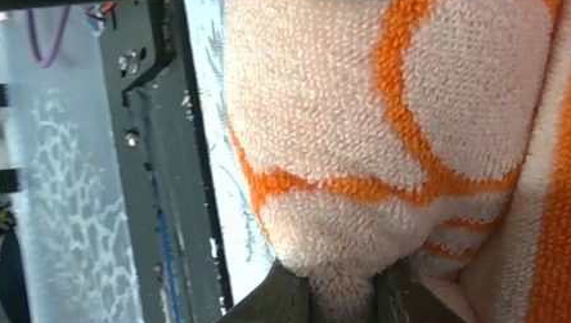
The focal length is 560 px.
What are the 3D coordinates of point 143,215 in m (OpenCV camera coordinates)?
(-0.089, 0.035, 0.366)

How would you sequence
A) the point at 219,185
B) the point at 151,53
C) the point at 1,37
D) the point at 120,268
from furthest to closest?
1. the point at 1,37
2. the point at 120,268
3. the point at 151,53
4. the point at 219,185

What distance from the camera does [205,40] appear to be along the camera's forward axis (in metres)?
0.279

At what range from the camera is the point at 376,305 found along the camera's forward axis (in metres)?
0.101

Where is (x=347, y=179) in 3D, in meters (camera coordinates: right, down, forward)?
(0.011, 0.003, 0.099)

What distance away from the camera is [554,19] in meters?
0.094

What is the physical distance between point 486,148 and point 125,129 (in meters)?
0.306

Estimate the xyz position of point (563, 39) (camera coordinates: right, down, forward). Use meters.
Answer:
(0.049, -0.021, 0.093)

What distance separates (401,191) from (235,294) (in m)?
0.195

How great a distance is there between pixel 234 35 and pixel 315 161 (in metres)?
0.029

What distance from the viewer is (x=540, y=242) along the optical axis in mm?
100

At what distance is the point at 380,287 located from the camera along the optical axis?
10.4 centimetres

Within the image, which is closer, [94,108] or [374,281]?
[374,281]

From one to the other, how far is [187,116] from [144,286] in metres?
0.138

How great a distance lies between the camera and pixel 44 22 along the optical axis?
532mm

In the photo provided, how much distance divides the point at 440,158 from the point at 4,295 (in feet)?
3.155

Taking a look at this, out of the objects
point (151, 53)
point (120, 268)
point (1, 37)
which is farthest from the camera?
point (1, 37)

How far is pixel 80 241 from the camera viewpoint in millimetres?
507

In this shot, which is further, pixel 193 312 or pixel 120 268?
pixel 120 268

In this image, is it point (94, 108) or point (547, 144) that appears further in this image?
point (94, 108)

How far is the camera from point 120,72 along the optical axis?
0.368 metres

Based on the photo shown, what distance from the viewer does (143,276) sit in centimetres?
37.8
